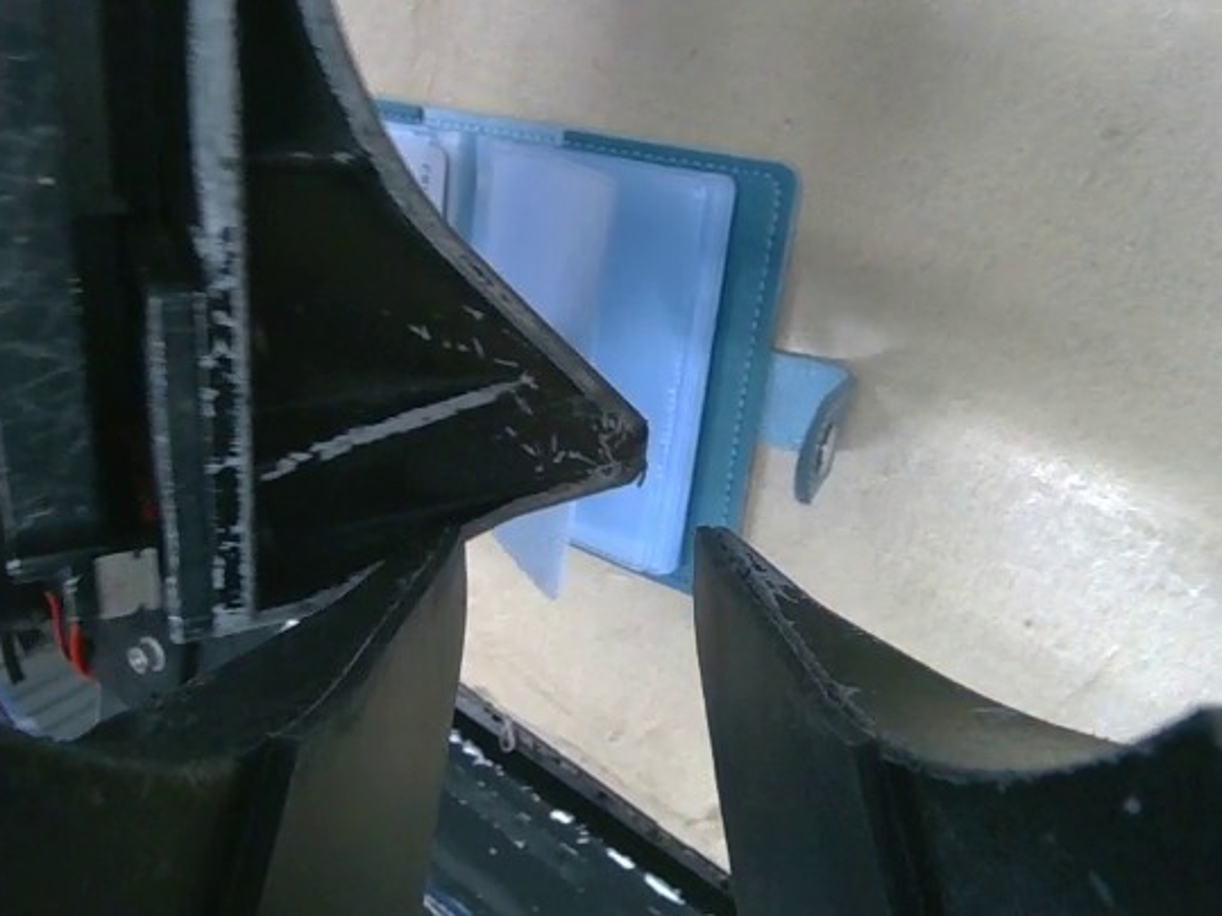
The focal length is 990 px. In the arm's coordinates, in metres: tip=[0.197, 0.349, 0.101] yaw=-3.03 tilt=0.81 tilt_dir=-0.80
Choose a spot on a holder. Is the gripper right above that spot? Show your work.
Holder: at (651, 338)
Spot straight below the gripper: (786, 435)
Error right in the picture ≈ -0.030 m
Error up in the picture ≈ 0.020 m
Picture right, in the arm's axes = (cos(yaw), sin(yaw)) = (cos(-3.03), sin(-3.03)) = (-0.994, -0.111)
Picture up, in the arm's axes = (-sin(yaw), cos(yaw)) = (0.111, -0.994)
Move = error right × picture right + error up × picture up = -0.030 × (-0.994, -0.111) + 0.020 × (0.111, -0.994) = (0.032, -0.017) m
Target = tip + move = (0.197, 0.349) + (0.032, -0.017) = (0.229, 0.332) m
Distance to move = √(0.032² + (-0.017)²) = 0.036 m
Lined up (within 0.02 m)? 0.036 ≥ 0.02, so no
